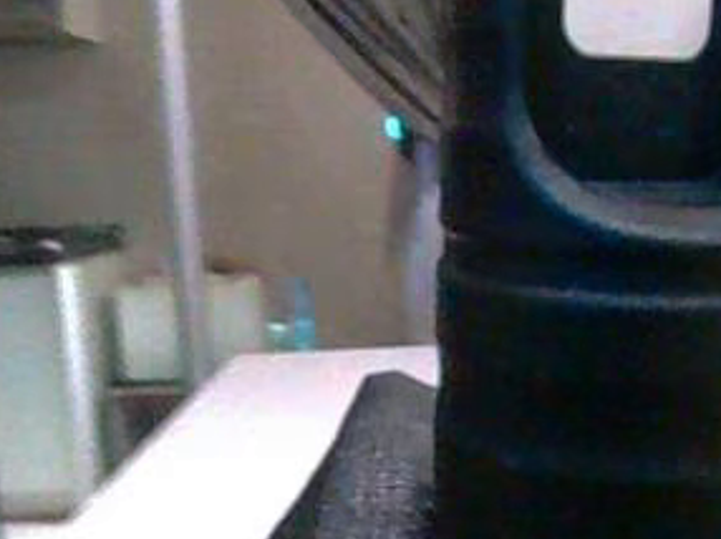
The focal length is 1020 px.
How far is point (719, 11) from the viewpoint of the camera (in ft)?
0.205

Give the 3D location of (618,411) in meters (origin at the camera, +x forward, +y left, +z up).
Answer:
(0.057, -0.015, -0.008)

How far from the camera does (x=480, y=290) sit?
0.200 feet

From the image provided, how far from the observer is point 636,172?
0.066 meters

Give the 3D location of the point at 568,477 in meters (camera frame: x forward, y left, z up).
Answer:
(0.058, -0.012, -0.012)

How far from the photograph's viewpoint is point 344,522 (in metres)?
0.069

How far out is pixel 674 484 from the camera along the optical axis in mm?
57

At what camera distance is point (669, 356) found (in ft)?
0.184

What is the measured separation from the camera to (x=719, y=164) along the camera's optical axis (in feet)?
0.212

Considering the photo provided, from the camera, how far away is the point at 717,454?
0.186 ft

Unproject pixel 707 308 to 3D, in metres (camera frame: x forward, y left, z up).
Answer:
(0.056, -0.020, -0.002)

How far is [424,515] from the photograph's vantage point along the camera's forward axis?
0.233 feet
